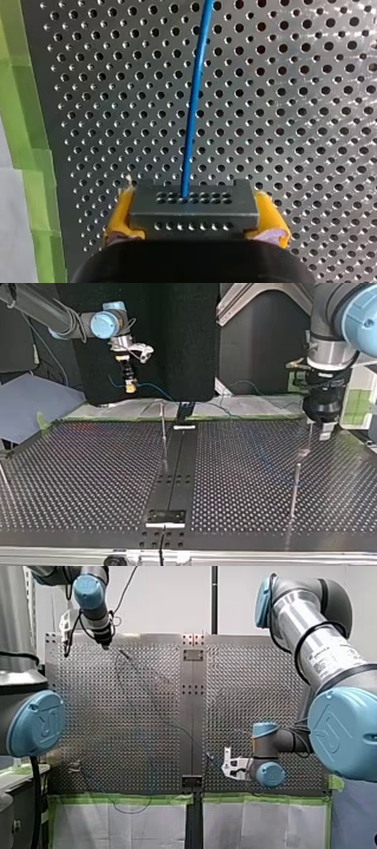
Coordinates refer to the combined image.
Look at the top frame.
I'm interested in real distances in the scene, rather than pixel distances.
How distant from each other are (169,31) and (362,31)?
0.17 m

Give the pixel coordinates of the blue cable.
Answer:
(191,111)

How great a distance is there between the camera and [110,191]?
41.2 centimetres

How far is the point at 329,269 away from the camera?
401mm

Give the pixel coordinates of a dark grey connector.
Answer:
(194,204)

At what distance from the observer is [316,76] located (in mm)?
335

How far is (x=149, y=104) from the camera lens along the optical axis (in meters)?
0.37

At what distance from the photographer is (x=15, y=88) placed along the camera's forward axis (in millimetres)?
385

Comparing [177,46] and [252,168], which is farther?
[252,168]

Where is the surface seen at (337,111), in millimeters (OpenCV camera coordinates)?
(143, -29, 343)

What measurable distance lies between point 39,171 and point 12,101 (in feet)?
0.28

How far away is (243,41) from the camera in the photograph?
0.34 meters

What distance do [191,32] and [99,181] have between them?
7.73 inches

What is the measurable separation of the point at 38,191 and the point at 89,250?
0.314ft

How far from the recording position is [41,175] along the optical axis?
416 mm

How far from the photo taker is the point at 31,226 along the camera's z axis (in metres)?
0.44

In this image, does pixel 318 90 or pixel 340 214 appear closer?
pixel 318 90

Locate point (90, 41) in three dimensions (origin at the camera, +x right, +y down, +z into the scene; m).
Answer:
(-0.098, -0.099, 0.357)

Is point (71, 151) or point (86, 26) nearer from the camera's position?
point (86, 26)
